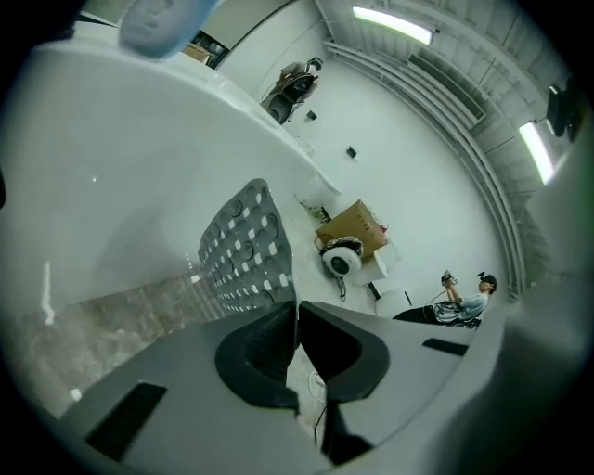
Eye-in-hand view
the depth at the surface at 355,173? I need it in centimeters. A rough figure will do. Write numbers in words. two hundred eight centimetres
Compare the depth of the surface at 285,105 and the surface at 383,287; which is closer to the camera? the surface at 285,105
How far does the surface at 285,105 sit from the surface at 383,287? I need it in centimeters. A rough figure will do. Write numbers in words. three hundred twelve centimetres
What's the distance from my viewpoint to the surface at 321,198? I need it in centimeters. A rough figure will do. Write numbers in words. one hundred eighty-nine centimetres
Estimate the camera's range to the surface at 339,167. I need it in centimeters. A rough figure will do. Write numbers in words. two hundred seventeen centimetres
